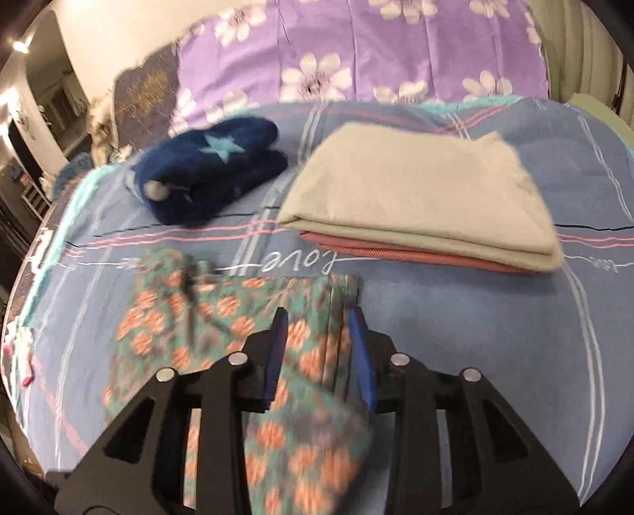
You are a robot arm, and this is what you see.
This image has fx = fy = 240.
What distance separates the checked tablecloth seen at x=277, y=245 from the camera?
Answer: I don't see the checked tablecloth anywhere in the frame.
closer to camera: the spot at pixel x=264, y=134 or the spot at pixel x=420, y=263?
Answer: The nearer one is the spot at pixel x=420, y=263.
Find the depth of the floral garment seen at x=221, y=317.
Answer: Estimated at 18.6 centimetres.
